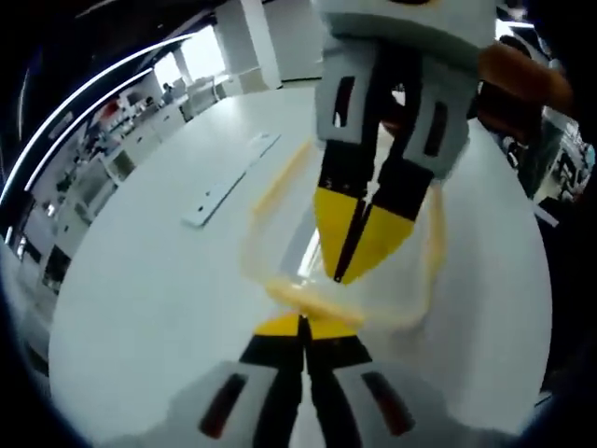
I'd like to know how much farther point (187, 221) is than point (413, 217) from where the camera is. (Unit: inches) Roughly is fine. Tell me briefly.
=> Point (187, 221) is more remote from the camera than point (413, 217) by 8 inches.
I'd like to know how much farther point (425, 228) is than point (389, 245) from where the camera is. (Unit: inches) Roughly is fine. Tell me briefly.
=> Point (425, 228) is more remote from the camera than point (389, 245) by 5 inches.
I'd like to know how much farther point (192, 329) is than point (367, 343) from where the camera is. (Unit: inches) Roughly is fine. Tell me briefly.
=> Point (192, 329) is more remote from the camera than point (367, 343) by 1 inch.
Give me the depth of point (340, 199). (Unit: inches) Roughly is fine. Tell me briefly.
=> The distance between the lens and point (340, 199) is 3 inches.
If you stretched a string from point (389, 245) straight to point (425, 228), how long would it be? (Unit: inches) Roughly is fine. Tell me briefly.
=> The distance from point (389, 245) to point (425, 228) is 6 inches.
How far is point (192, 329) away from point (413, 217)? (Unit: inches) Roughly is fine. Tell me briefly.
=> Taking depth into account, point (192, 329) and point (413, 217) are 9 inches apart.
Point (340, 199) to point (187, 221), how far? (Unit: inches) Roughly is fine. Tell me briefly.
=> distance from point (340, 199) to point (187, 221) is roughly 11 inches
